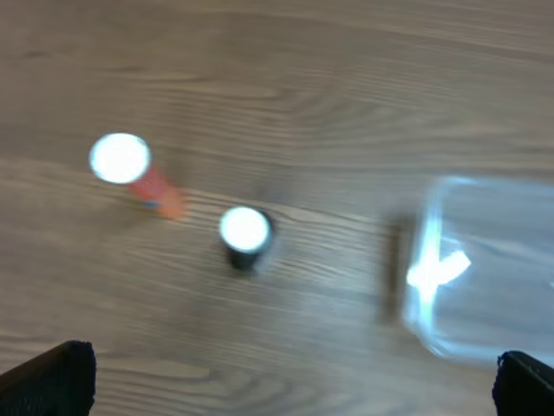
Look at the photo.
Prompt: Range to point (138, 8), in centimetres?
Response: 46.6 centimetres

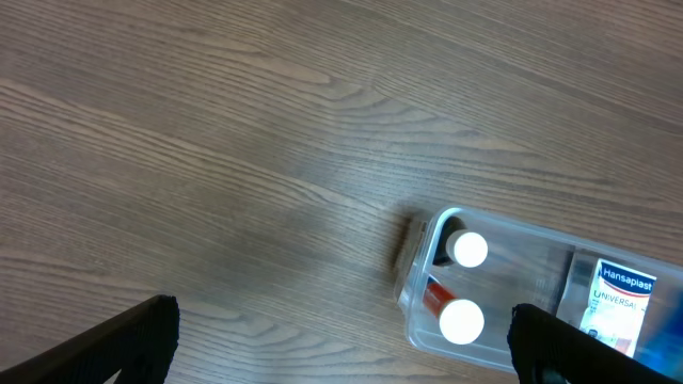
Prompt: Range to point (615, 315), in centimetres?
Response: 37.9 centimetres

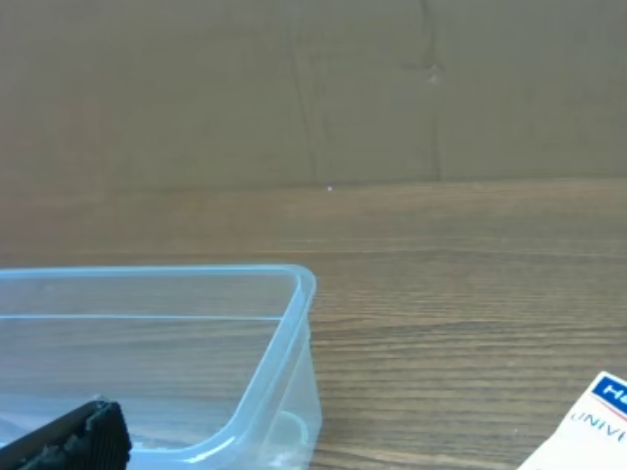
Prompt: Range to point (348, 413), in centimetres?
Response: 34.3 centimetres

